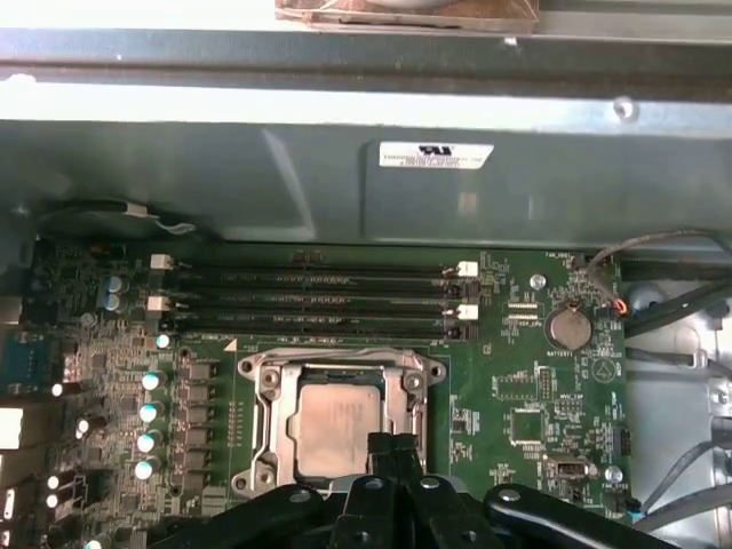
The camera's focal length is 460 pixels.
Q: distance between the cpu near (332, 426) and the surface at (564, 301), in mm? Looks like 132 mm.
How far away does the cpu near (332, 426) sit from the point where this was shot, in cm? 21.5 cm from the camera.
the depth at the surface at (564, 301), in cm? Estimated at 23.0 cm.
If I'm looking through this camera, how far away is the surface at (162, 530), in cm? Around 21.3 cm.
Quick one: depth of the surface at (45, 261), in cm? Roughly 23.1 cm from the viewpoint.
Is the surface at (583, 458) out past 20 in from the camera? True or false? false
